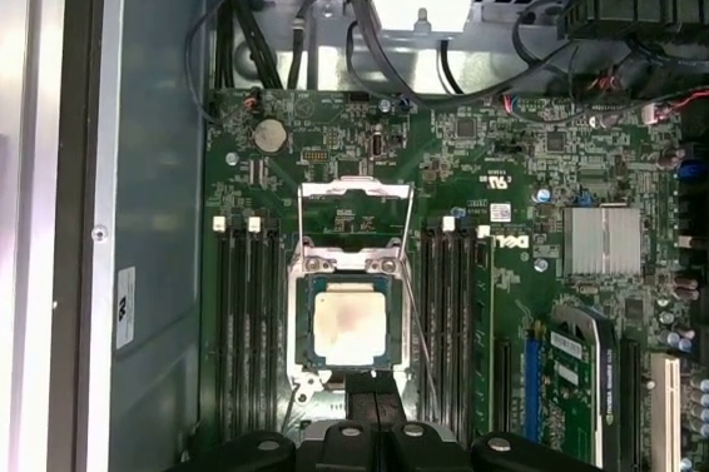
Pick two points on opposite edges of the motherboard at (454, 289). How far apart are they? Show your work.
True size: about 30.6 cm
Edges: (202, 283), (694, 295)
Size in the image = sqrt((694 - 202)^2 + (295 - 283)^2) = 492 px
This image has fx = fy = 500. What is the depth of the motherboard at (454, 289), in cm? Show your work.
Depth = focal length * true size / size in the image = 500 * 30.6 / 492 = 31.1 cm
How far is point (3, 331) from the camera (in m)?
0.320
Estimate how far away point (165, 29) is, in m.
0.231
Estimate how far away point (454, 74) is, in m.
0.330
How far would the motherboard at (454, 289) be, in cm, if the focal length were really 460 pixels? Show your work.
Depth = focal length * true size / size in the image = 460 * 30.6 / 492 = 28.6 cm
